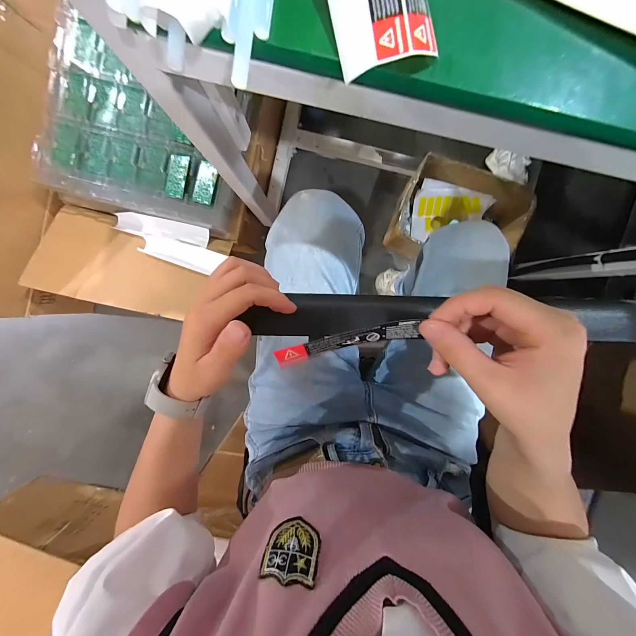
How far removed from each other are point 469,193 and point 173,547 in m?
1.051

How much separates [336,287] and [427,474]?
10.78 inches

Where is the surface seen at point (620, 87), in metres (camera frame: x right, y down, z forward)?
(0.221, -0.168, 0.211)

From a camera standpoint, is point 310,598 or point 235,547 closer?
point 310,598

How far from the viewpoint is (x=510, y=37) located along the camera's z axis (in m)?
0.215

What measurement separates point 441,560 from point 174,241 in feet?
2.694

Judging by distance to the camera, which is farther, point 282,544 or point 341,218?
point 341,218

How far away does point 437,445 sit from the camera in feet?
1.319

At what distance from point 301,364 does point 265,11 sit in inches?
14.26

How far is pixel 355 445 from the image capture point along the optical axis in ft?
1.247

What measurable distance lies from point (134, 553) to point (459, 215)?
3.592 ft

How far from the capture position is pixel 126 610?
0.626ft

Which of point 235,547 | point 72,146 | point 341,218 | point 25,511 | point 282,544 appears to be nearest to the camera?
point 282,544

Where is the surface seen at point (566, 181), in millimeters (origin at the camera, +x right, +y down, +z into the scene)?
(827, -452, 962)

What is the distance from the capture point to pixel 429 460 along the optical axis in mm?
384

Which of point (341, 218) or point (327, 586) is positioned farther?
point (341, 218)

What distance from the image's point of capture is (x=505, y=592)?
0.204 m

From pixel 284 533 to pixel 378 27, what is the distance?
0.378 meters

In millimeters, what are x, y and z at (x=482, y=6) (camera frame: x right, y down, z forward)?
(121, -229, 213)

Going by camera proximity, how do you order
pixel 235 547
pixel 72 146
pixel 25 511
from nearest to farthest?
pixel 235 547 → pixel 72 146 → pixel 25 511

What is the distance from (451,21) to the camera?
21.2 cm

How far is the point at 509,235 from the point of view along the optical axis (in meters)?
0.848

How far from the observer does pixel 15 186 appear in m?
0.702
